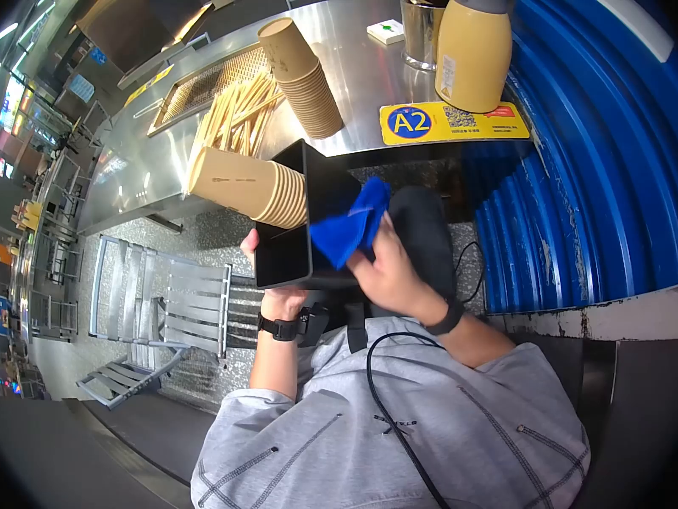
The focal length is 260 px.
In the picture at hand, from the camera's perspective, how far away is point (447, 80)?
36.8 centimetres

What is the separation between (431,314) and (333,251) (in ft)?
0.480

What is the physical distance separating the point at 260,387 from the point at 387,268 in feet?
0.954

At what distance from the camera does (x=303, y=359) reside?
0.465 meters

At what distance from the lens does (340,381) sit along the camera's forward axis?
0.371 m

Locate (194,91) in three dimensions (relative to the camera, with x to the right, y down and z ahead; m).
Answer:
(-0.508, -0.567, 0.677)

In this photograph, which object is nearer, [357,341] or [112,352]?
[357,341]

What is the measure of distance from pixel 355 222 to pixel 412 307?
0.403 ft

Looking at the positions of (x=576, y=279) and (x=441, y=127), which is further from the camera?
(x=441, y=127)

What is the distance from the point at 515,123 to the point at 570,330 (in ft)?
1.325

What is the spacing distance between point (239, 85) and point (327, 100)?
30.7cm

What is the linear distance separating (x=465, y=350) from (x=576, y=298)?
0.231m

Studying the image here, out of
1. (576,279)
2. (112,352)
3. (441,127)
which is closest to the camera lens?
(576,279)

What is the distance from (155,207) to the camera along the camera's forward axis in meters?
0.759

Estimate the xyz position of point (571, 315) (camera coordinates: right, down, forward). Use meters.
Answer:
(0.394, 0.109, 0.298)

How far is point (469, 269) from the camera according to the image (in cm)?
99.5

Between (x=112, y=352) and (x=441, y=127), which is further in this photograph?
(x=112, y=352)

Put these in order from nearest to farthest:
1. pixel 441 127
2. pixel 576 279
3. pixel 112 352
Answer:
pixel 576 279
pixel 441 127
pixel 112 352

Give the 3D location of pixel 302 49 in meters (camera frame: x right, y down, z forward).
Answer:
(-0.051, -0.289, 0.282)

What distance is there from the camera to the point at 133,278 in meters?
0.691

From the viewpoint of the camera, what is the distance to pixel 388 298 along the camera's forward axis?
0.949 feet

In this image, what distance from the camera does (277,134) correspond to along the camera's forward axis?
2.825 feet

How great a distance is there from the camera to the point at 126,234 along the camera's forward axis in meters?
1.620
